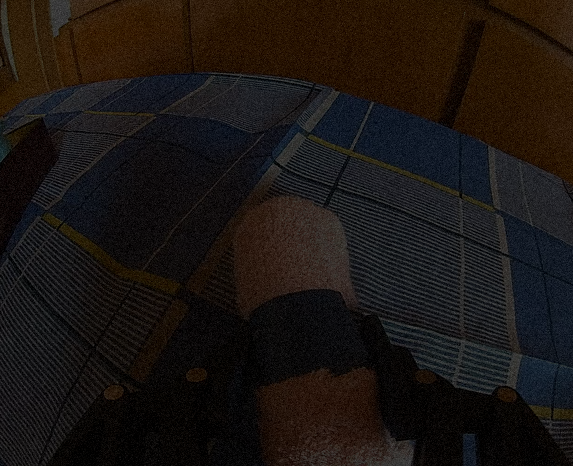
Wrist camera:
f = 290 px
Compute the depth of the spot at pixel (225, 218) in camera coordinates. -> Maybe 6.4 inches.
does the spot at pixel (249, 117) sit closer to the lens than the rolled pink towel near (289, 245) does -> No.
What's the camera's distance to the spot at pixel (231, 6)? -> Depth: 11.5 inches.
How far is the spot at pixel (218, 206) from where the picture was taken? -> 6.8 inches.
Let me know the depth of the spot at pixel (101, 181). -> Approximately 7.5 inches.
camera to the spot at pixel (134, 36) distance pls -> Approximately 14.5 inches.
